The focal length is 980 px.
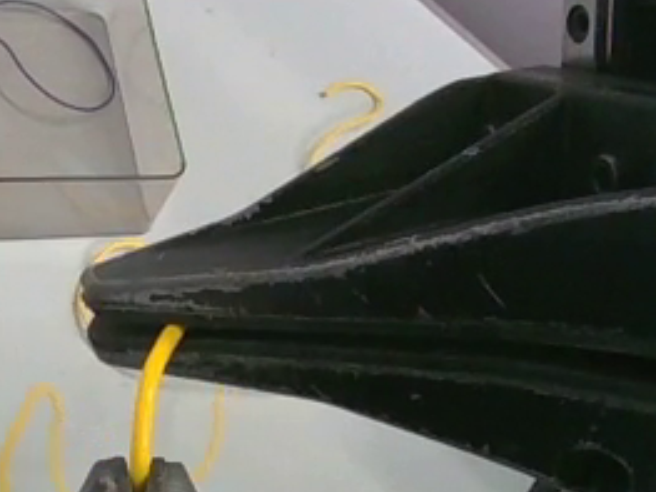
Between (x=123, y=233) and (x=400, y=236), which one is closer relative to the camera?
(x=400, y=236)

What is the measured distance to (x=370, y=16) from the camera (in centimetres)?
71.0

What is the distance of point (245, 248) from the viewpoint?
154 mm

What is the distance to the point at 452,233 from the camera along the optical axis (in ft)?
0.427

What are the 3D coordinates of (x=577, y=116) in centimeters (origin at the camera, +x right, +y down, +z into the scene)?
(3.6, -1.9, 15.6)

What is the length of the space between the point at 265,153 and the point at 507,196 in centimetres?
45.9

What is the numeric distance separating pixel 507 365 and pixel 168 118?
399mm

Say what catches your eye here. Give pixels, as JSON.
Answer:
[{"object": "yellow cable", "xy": [148, 400]}]

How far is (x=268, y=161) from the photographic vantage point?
60.9cm

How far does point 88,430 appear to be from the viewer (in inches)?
18.56

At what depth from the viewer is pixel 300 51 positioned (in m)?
0.665

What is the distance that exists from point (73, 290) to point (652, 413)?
419mm

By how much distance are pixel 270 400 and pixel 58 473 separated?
0.414ft

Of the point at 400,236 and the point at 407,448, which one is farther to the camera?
the point at 407,448

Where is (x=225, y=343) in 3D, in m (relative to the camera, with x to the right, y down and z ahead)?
(-0.015, 0.015, 0.146)

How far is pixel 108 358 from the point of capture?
6.08 inches

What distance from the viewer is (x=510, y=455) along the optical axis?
137 mm

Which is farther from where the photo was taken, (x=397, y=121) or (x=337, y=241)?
(x=397, y=121)
